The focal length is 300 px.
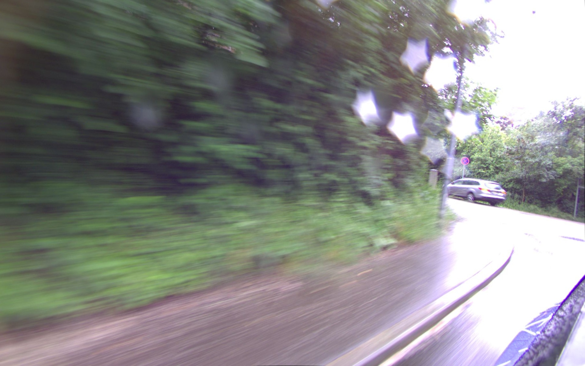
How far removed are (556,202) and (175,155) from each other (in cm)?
2605

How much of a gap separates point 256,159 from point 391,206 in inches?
106

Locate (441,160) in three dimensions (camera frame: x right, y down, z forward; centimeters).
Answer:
(1381, -167, 2740)

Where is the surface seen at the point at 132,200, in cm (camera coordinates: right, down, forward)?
(-156, 20, 304)

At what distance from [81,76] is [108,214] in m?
1.29

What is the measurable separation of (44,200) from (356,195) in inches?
190

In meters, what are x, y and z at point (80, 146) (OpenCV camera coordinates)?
(-2.57, -0.39, 3.74)

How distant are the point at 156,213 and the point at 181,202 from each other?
32 centimetres

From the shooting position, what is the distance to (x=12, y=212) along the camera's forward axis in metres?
2.83

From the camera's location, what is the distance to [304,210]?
4.71 m

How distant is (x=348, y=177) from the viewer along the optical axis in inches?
223

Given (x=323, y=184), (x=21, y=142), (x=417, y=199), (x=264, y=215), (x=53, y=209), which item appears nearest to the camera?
(x=21, y=142)

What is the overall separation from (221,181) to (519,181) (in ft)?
80.6

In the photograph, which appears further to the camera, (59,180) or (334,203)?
(334,203)

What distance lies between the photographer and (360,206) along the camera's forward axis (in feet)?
17.6

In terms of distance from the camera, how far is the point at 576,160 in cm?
1996

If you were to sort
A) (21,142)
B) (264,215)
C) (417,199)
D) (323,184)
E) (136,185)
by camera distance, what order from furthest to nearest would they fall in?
(417,199) → (323,184) → (264,215) → (136,185) → (21,142)

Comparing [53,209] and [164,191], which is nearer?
[53,209]

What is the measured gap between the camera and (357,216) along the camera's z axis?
5580 mm

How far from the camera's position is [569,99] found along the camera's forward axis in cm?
2323

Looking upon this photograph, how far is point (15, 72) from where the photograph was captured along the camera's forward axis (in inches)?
107

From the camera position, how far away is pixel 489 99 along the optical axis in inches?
429

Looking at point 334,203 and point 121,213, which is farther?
point 334,203
